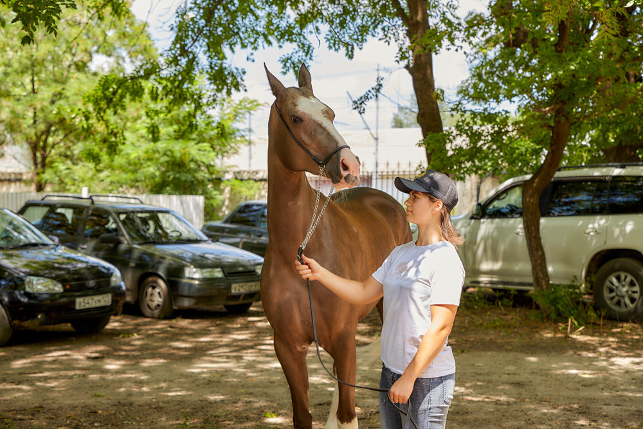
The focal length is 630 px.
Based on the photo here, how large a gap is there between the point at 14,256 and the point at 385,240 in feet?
17.4

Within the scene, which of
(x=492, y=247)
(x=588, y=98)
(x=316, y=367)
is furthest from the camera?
(x=492, y=247)

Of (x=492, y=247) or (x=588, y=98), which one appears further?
(x=492, y=247)

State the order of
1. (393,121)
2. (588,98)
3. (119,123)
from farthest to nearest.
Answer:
(393,121), (119,123), (588,98)

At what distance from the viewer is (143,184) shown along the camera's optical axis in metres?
20.7

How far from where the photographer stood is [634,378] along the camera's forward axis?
6633mm

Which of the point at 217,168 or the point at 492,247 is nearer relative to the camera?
the point at 492,247

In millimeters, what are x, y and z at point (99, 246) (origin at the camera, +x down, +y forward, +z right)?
(546, 10648, -3770)

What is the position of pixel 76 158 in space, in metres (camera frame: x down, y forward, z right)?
(-2.09, 23.47, -9.15)

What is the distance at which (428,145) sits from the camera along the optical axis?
362 inches

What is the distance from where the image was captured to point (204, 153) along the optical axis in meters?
19.3

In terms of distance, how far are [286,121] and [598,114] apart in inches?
258

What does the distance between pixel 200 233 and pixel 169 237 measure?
730 millimetres

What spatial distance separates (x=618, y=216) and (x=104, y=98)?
325 inches

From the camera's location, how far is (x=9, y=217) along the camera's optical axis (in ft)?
29.8

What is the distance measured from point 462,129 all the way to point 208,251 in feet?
15.0

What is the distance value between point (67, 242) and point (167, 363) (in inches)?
181

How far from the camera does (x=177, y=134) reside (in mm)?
18484

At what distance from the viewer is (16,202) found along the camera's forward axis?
61.2 feet

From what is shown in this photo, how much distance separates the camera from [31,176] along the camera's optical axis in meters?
24.9

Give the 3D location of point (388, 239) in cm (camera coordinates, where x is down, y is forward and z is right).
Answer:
(22, 553, 59)

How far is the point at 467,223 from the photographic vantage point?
35.6 ft
